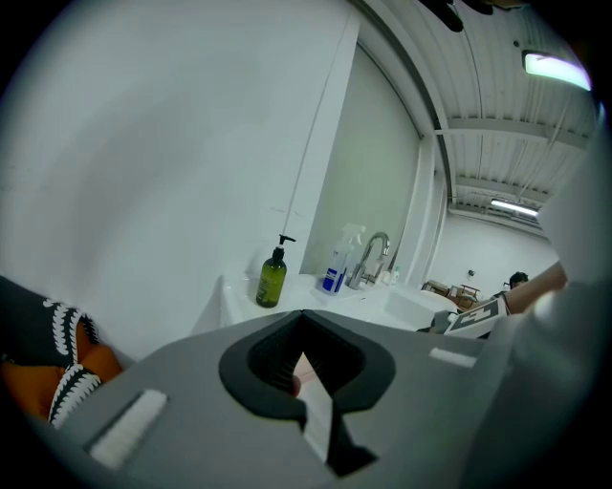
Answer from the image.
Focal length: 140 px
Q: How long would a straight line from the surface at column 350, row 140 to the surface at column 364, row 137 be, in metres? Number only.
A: 0.172
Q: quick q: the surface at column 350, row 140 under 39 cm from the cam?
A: no
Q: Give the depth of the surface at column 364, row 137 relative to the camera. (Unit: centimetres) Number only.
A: 75.7
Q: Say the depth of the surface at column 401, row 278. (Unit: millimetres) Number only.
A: 1557
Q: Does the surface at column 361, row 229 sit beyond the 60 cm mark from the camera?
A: no
